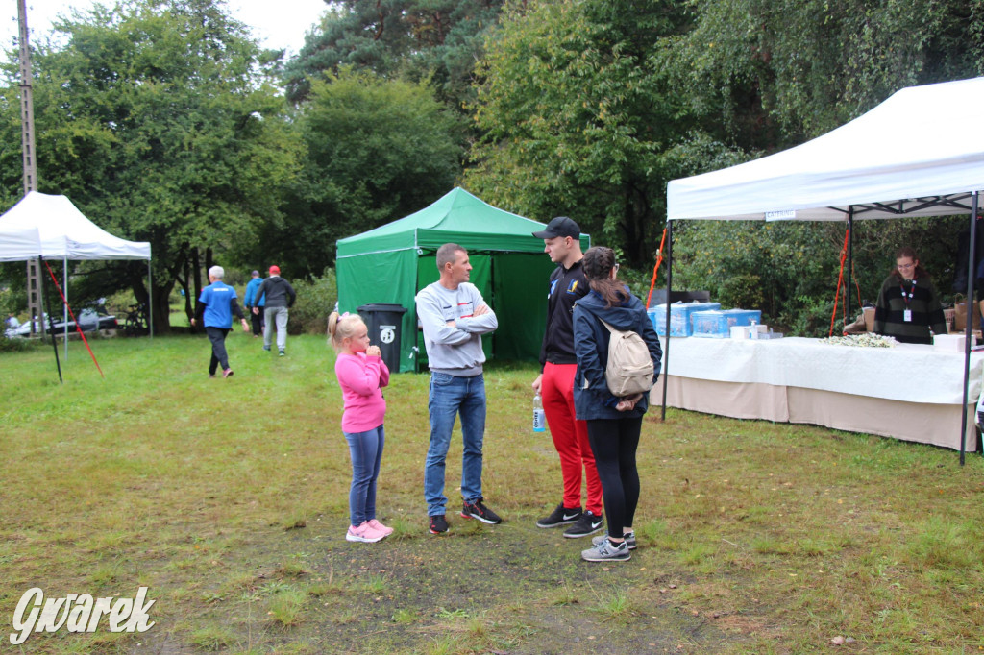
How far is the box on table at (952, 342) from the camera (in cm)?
605.1
